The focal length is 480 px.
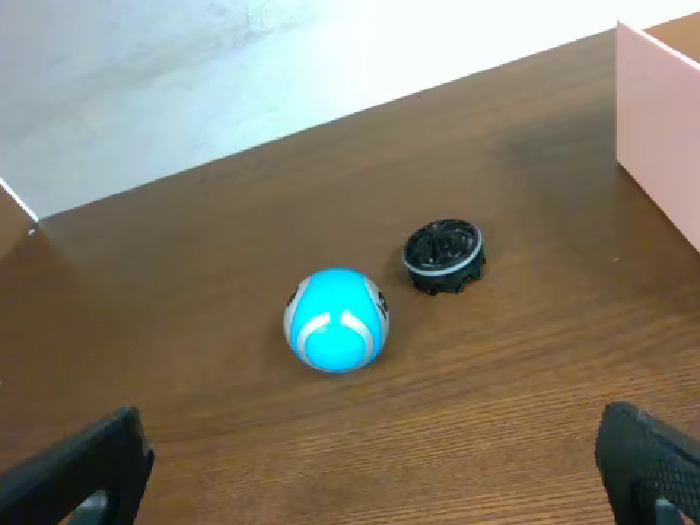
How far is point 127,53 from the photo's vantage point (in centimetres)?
55.2

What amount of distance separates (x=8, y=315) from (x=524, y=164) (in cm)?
52.9

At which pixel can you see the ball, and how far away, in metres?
(334, 320), 0.251 metres

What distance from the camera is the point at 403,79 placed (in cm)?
55.7

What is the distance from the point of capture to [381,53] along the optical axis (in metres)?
0.54

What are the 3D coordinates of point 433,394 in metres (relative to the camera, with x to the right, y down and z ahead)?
(0.045, 0.071, 0.252)

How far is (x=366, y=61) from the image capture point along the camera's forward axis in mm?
546

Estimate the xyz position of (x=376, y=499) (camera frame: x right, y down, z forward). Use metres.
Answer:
(0.013, 0.111, 0.221)

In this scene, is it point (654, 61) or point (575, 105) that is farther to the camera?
point (575, 105)

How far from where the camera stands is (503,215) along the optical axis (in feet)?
1.12

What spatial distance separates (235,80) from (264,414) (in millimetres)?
424

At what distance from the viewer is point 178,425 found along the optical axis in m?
0.30

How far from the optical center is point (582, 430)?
208mm

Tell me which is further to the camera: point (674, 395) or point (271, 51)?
point (271, 51)

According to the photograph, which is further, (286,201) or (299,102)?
(299,102)

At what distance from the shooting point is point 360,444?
9.67 inches

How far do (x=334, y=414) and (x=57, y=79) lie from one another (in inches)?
21.60

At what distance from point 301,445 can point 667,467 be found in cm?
21.4
